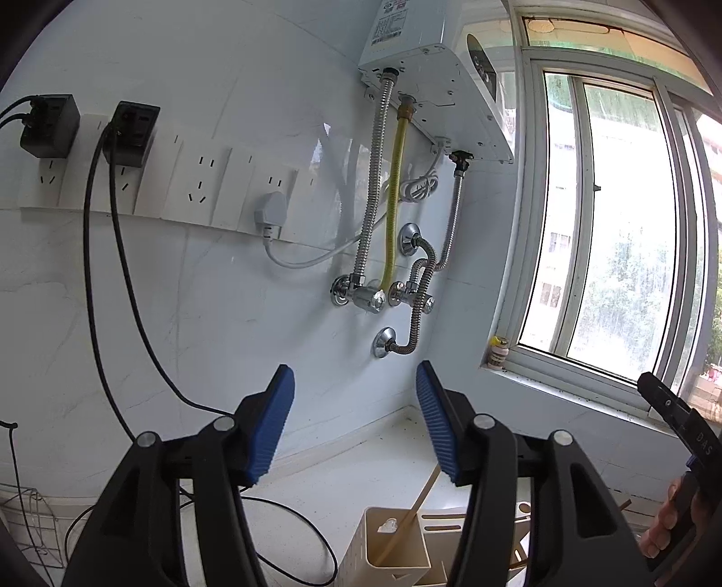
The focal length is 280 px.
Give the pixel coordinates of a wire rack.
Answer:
(32,524)

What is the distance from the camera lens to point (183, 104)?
18.3 centimetres

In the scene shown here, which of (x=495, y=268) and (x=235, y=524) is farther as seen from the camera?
(x=495, y=268)

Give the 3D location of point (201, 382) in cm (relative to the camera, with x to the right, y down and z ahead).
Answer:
(-19.1, 9.7, 29.1)

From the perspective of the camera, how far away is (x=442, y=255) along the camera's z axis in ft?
1.70

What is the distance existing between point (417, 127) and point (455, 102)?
12.4 centimetres

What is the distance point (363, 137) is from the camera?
0.37m

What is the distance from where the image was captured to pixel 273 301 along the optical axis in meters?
0.34

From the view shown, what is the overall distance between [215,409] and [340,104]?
1.470ft

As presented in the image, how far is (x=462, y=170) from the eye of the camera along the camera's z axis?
0.49m

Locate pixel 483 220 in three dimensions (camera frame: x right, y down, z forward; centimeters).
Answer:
(31.7, -20.6, 62.2)

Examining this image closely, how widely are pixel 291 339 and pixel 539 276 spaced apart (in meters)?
0.63

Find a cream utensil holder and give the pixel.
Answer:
[397, 549]

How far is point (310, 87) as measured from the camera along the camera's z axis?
27.7 cm

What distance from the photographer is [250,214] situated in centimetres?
27.9

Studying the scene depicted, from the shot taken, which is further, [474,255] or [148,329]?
[474,255]

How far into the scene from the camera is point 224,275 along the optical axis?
0.930ft

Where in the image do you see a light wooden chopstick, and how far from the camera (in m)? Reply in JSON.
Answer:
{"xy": [426, 490], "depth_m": 0.225}

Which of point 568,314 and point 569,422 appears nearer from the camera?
point 569,422

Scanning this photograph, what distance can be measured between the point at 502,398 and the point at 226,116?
2.439 ft
